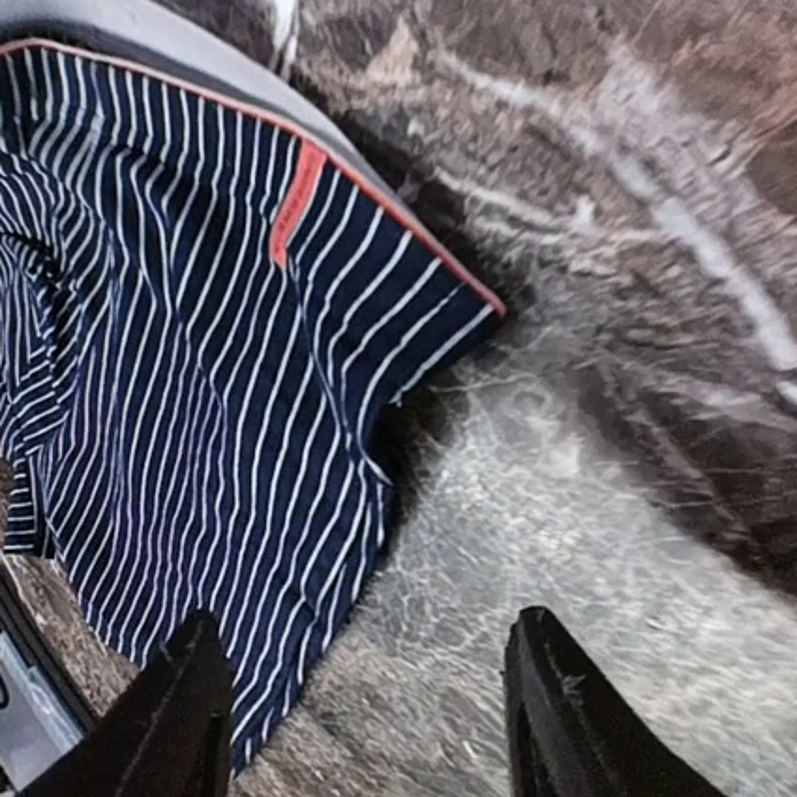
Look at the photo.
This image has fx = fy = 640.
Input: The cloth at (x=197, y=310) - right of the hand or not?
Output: No.
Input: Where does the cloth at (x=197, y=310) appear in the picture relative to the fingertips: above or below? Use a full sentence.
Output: In the picture, the cloth at (x=197, y=310) is above the fingertips.
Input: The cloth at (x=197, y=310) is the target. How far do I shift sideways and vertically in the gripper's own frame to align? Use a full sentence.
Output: Move the gripper 1.8 inches to the left and 0.9 inches up.
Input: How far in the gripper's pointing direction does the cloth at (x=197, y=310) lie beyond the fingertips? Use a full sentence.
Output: The forward offset of the cloth at (x=197, y=310) from the gripper's fingertips along the gripper's axis is 3.8 inches.
